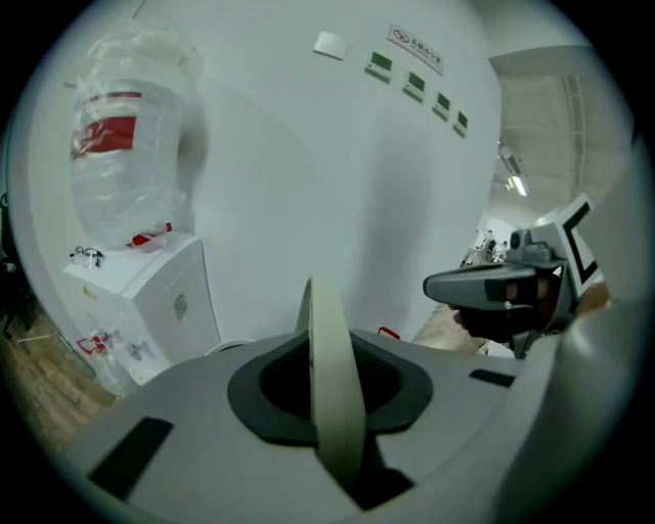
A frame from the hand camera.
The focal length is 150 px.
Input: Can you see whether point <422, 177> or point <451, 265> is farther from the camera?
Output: Point <451, 265>
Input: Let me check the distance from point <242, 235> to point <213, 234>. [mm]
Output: 86 millimeters
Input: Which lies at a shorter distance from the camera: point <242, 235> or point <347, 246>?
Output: Point <242, 235>
